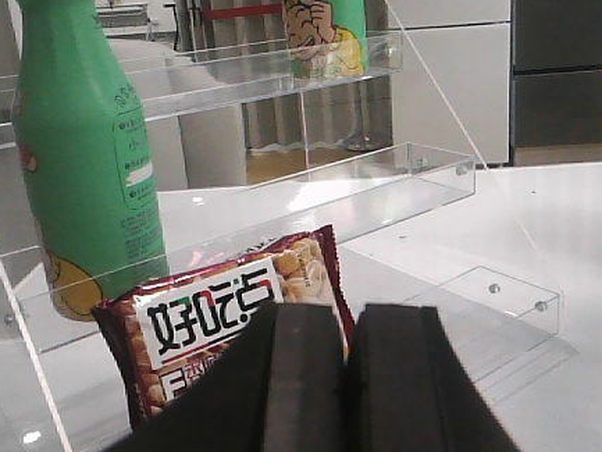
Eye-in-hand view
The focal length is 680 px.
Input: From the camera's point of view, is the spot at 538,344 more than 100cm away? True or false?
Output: False
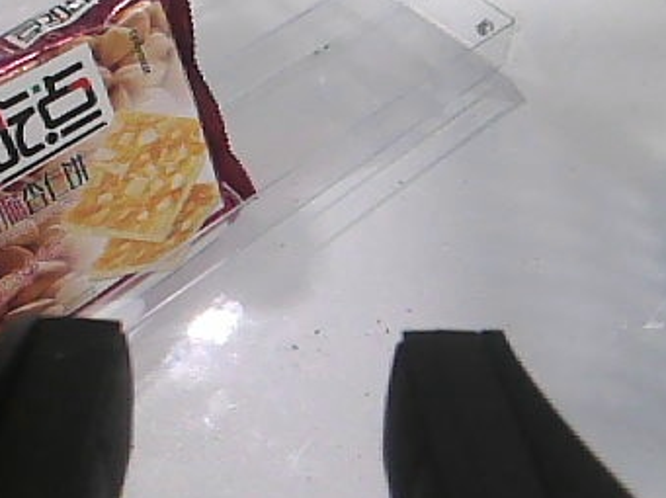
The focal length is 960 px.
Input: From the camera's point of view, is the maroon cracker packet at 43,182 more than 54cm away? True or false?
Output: False
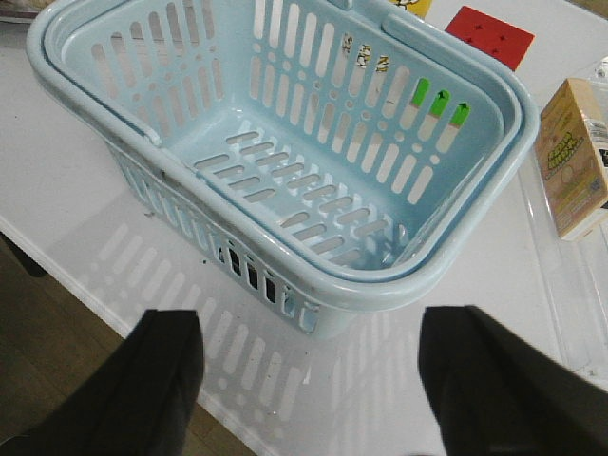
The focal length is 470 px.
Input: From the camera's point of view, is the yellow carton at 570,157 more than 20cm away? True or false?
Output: True
